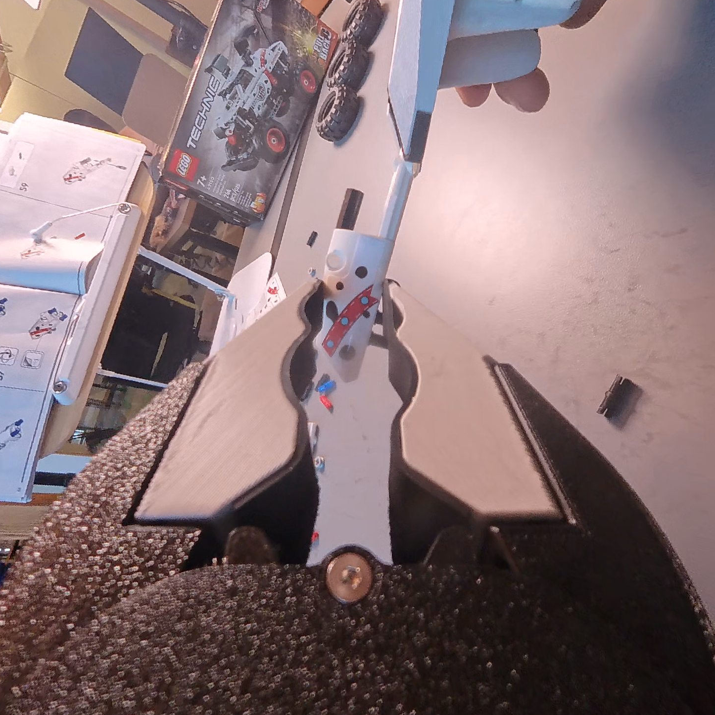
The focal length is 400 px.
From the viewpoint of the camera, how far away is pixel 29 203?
0.408 meters

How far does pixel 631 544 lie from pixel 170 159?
0.575 metres

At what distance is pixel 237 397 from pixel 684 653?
80 mm

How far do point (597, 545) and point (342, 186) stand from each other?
379 millimetres

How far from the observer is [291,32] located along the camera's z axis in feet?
1.537

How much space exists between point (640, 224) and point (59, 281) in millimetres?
475

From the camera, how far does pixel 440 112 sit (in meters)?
0.279

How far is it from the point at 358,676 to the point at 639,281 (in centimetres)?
16.3

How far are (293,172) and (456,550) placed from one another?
54.5 cm

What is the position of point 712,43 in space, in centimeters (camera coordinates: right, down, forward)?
(13.9, -12.3, 14.4)

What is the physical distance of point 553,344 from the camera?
0.173m

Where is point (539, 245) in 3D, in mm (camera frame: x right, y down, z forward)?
(89, -56, 188)

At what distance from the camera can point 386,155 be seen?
0.326 metres

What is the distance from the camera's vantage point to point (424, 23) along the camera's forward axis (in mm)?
114

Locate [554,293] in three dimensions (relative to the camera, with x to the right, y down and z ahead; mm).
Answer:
(90, -30, 177)

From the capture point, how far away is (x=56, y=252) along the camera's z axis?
398mm

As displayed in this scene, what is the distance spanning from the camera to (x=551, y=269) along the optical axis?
18.1 centimetres

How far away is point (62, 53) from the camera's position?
324.0 centimetres
